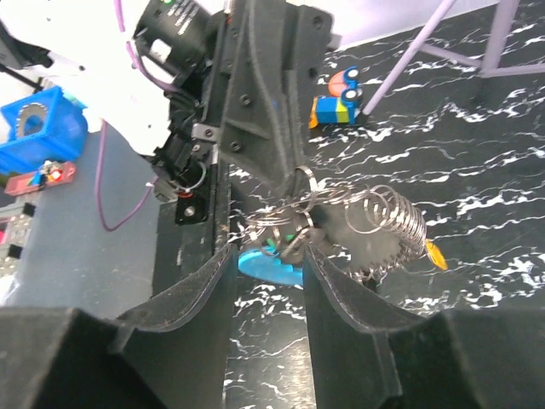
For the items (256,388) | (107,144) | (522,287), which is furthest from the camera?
(107,144)

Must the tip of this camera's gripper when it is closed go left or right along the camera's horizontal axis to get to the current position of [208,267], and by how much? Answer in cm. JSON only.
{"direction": "left", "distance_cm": 2.0}

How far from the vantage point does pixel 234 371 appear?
50.0 cm

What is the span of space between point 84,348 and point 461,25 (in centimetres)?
79.3

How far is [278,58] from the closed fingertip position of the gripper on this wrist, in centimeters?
11.3

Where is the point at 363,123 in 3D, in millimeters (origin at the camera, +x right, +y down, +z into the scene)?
(165, -155, 609)

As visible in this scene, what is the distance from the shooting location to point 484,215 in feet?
1.561

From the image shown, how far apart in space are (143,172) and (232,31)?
60.9 cm

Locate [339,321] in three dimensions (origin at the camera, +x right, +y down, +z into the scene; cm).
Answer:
(1.4, 2.4, 7.1)

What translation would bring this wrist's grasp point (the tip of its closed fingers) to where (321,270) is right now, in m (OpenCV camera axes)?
(0.017, 0.001, -0.040)

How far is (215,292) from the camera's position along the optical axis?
93mm

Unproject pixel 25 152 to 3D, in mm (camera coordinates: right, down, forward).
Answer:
(-608, -137, 809)

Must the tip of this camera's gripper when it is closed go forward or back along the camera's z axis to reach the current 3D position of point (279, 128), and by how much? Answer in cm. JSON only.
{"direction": "forward", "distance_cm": 2.4}

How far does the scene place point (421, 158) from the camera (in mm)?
544

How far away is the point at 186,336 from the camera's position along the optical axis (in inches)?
2.55

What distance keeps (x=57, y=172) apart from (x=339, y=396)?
0.934 metres

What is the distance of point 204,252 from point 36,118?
630 millimetres

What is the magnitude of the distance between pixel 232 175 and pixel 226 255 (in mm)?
542

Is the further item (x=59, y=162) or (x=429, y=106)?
(x=59, y=162)

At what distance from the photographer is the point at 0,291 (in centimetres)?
74.4

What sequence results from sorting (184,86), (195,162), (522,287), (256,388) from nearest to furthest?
(184,86), (522,287), (256,388), (195,162)

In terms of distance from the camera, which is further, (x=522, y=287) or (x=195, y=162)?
(x=195, y=162)

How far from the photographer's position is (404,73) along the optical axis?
626mm

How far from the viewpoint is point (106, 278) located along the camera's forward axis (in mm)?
658

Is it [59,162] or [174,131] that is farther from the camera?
[59,162]

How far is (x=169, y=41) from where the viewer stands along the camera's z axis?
0.845ft

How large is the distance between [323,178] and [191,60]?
0.362 meters
